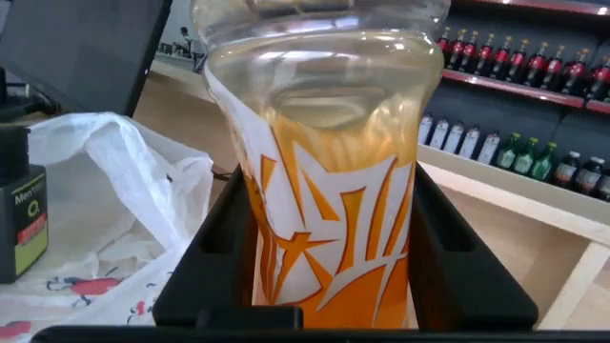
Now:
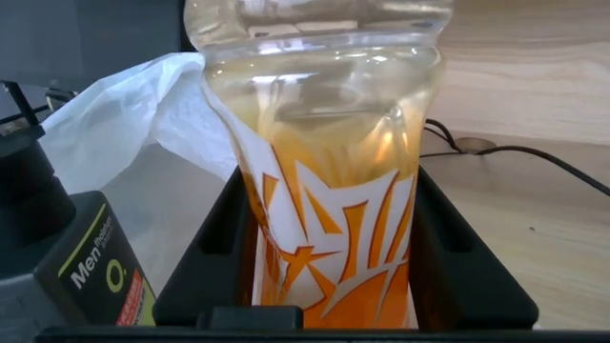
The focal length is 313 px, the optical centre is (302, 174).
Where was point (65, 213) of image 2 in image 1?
[23, 171]
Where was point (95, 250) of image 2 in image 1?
[29, 192]
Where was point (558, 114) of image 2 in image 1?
hidden
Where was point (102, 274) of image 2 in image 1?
[26, 205]
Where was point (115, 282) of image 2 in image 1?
[32, 212]
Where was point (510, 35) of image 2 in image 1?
hidden
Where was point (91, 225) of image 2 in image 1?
[33, 180]
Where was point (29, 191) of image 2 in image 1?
[14, 157]
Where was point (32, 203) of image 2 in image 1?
[13, 162]
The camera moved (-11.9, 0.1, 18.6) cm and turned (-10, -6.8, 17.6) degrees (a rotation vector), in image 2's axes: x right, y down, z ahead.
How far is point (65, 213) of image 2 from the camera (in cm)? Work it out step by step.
Match in image 1: (23, 171)
Lens distortion: small
Corrected for the turn = (23, 171) rotated by (10, 6.8, -17.6) degrees = (87, 191)
Shift in x = 87 - 65 = 22 px
Pixels from centre = 87 - 302 = -215 px
Depth = (focal length * move right - pixels from centre * move ahead) / shift = (313 * (-11.9) - (-215) * 18.6) / 22 = (-3724.7 - (-3999)) / 22 = 274.3 / 22 = 12.5 cm
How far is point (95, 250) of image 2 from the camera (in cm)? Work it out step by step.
Match in image 1: (29, 192)
Lens distortion: small
Corrected for the turn = (29, 192) rotated by (10, 6.8, -17.6) degrees = (100, 207)
Shift in y = 207 - 250 = -43 px
Pixels from centre = 207 - 174 = 33 px
Depth = (focal length * move down - pixels from centre * move ahead) / shift = (313 * 0.1 - 33 * 18.6) / (-43) = (31.3 - 613.8) / (-43) = -582.5 / (-43) = 13.5 cm
